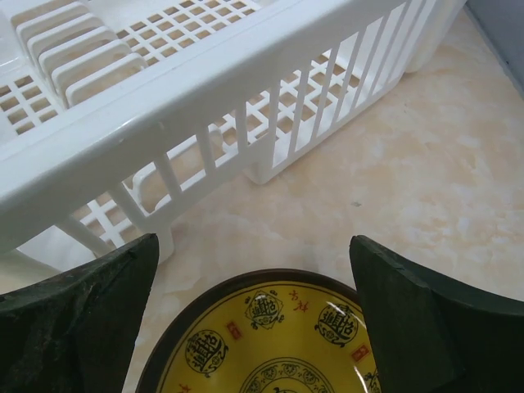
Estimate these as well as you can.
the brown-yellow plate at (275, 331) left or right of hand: right
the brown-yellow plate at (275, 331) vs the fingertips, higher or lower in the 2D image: lower
